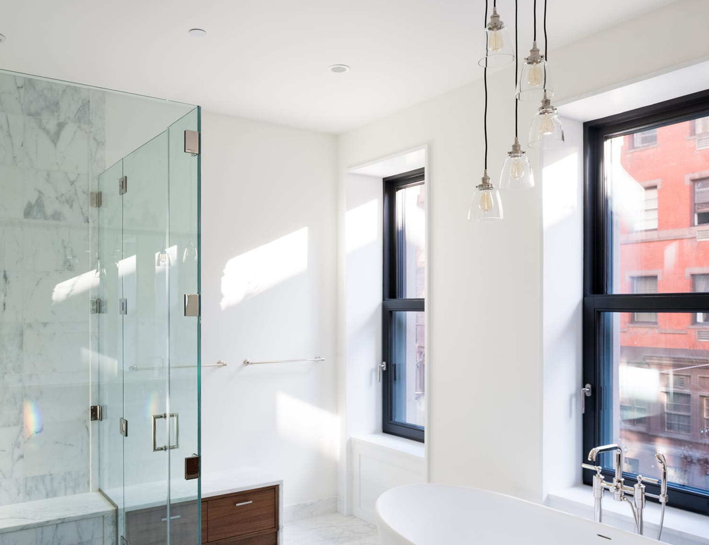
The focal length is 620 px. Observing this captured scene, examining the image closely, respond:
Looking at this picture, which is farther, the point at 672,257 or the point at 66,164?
the point at 672,257

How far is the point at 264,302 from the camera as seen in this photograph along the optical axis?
3994mm

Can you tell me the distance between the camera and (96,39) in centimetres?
270

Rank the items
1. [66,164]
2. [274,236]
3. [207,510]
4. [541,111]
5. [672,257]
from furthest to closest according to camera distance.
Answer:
[274,236]
[207,510]
[672,257]
[66,164]
[541,111]

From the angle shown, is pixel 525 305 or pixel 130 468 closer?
pixel 130 468

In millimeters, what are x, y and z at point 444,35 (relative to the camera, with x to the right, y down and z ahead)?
(395, -1049, 2758)

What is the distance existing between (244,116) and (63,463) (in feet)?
7.81

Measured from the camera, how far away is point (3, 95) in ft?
7.14

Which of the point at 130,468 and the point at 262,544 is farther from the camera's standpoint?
the point at 262,544

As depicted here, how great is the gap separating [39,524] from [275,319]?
2029 millimetres

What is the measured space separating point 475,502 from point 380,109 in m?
2.33

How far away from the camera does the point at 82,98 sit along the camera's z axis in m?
2.40

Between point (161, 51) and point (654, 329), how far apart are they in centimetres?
263

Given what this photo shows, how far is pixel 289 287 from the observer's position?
4.12m

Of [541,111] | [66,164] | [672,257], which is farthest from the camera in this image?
[672,257]

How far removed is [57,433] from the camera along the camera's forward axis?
234cm

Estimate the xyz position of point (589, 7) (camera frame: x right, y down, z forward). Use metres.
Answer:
(0.93, -1.06, 2.52)

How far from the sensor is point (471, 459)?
329cm

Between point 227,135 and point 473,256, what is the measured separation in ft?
5.67

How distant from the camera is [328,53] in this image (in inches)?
116

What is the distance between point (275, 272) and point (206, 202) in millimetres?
645

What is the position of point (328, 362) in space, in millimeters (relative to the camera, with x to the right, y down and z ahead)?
(-186, 626, 4283)

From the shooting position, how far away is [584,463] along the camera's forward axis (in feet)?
10.2
